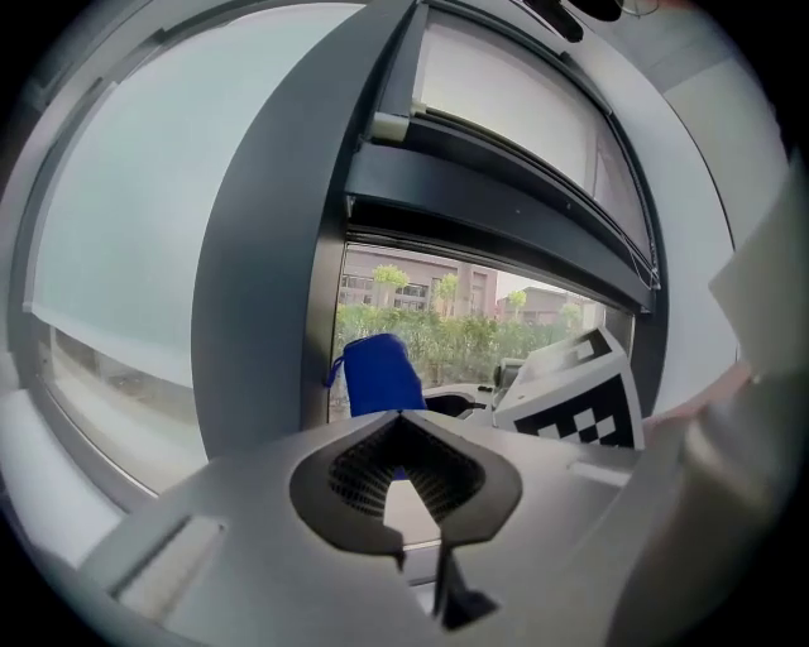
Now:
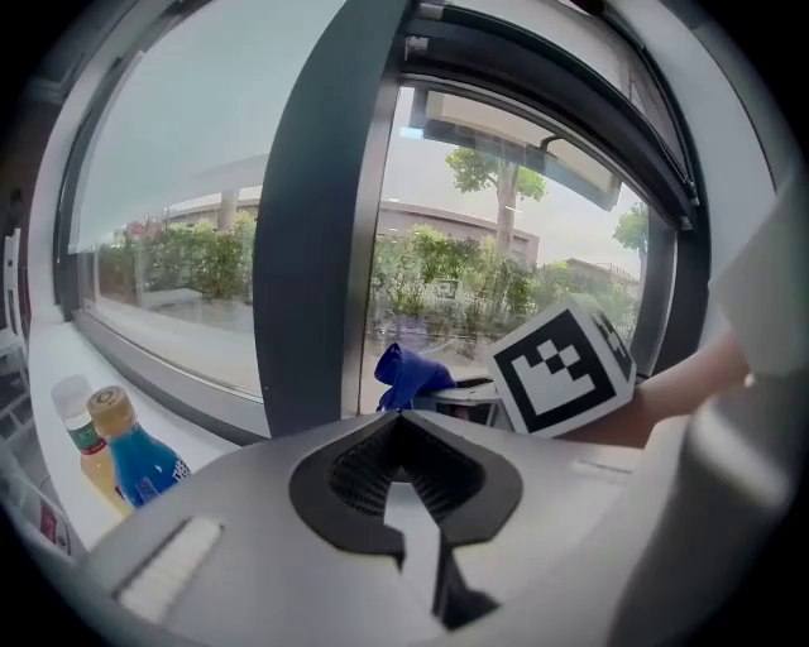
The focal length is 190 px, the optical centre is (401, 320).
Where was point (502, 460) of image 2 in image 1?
on the gripper
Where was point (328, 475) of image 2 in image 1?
on the gripper
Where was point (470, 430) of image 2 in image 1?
on the gripper
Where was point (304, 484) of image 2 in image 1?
on the gripper
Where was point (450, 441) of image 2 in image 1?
on the gripper
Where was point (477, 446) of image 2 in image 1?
on the gripper
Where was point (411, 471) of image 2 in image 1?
on the gripper
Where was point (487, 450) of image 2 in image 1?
on the gripper
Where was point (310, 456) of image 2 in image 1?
on the gripper
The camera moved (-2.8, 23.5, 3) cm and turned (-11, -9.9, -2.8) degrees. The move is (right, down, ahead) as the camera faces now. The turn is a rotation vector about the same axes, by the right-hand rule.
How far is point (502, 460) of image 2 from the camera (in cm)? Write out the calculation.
Match in image 1: it moves with the camera, so can't triangulate
Estimated depth ≈ 5.3 cm
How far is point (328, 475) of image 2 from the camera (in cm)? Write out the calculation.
Match in image 1: it moves with the camera, so can't triangulate
Estimated depth ≈ 5.0 cm
